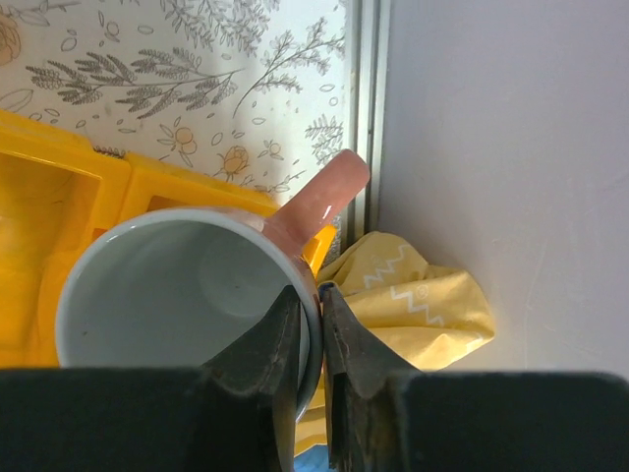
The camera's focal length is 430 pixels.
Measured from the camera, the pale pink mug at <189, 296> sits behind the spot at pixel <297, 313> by 73 millimeters.
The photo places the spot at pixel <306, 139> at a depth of 309 millimeters.
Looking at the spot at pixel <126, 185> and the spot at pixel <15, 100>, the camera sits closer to the spot at pixel <126, 185>.
